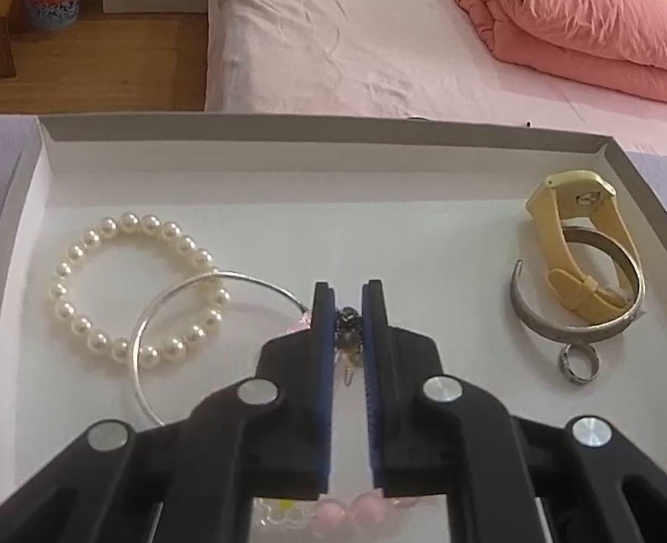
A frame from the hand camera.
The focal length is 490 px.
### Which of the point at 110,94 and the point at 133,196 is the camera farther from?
The more distant is the point at 110,94.

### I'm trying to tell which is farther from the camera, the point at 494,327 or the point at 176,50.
That's the point at 176,50.

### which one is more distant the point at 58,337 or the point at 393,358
That's the point at 58,337.

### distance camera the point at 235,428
Looks like 7.0 centimetres.

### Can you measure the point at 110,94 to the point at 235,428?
Estimated: 147.2 centimetres.

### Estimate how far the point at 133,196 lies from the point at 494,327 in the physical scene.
It's about 17.3 centimetres.

